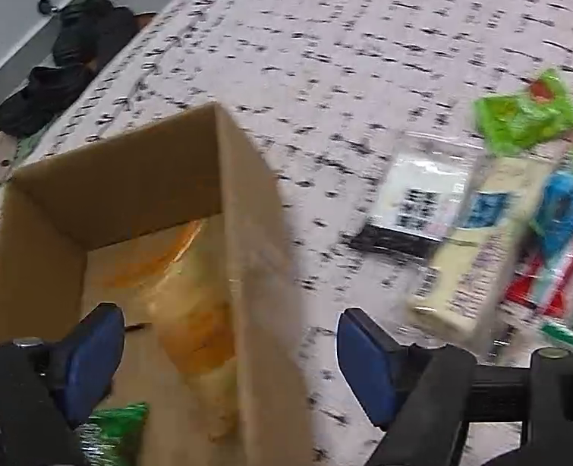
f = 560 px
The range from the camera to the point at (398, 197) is 327 mm.
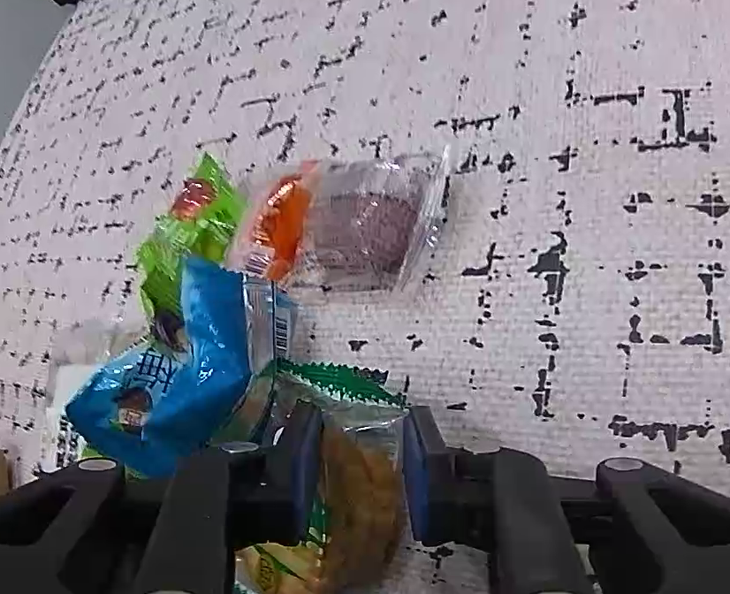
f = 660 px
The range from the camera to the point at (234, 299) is 195 mm.
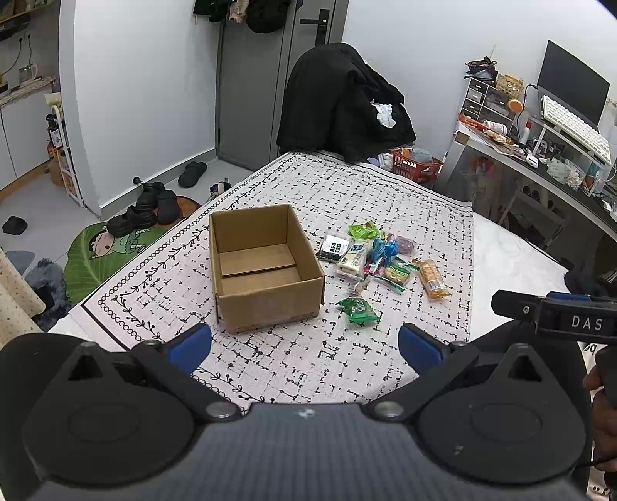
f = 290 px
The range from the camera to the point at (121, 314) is 409 mm.
